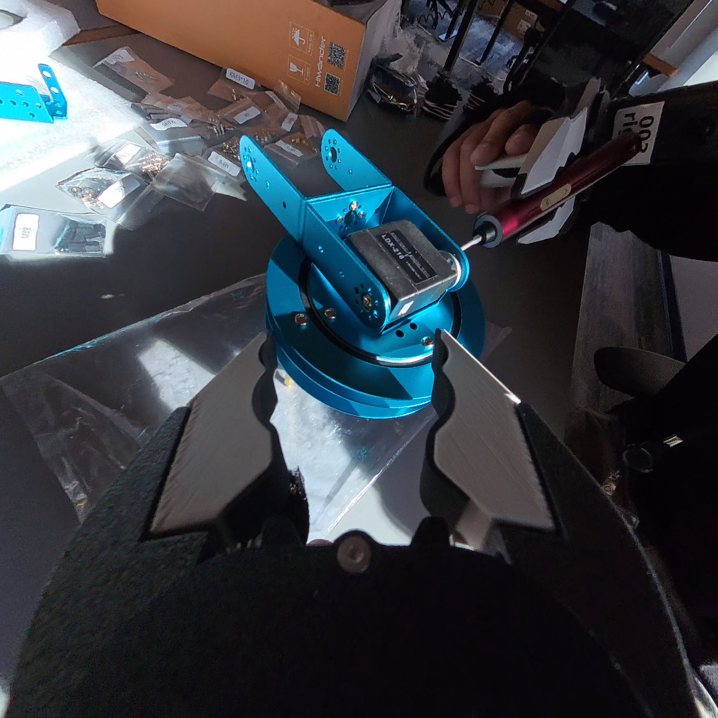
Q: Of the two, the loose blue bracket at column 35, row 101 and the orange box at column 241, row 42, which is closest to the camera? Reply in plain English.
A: Comparing the loose blue bracket at column 35, row 101 and the orange box at column 241, row 42, the smaller distance from the camera belongs to the loose blue bracket.
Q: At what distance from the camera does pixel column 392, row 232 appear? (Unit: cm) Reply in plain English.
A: From the viewpoint of this photo, pixel column 392, row 232 is 13.9 centimetres away.
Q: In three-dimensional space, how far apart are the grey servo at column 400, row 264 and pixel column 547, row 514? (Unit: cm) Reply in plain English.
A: Straight-line distance, the grey servo at column 400, row 264 to pixel column 547, row 514: 10.2 centimetres.
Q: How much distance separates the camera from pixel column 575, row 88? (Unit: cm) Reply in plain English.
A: Seen from the camera, pixel column 575, row 88 lies at a depth of 19.3 centimetres.
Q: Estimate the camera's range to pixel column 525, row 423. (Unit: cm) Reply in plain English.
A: The distance from the camera to pixel column 525, row 423 comes out to 8.3 centimetres.
